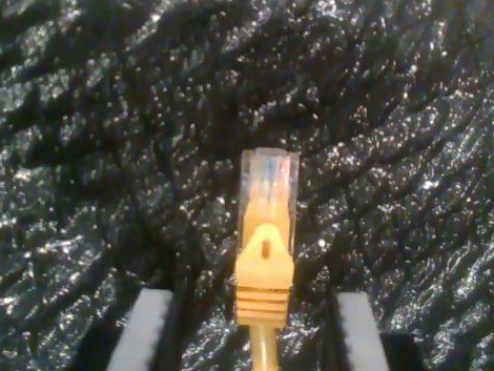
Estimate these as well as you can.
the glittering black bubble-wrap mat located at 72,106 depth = 0.13m.
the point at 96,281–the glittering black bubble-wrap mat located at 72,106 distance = 0.04m.
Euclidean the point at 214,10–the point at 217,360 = 0.08m.
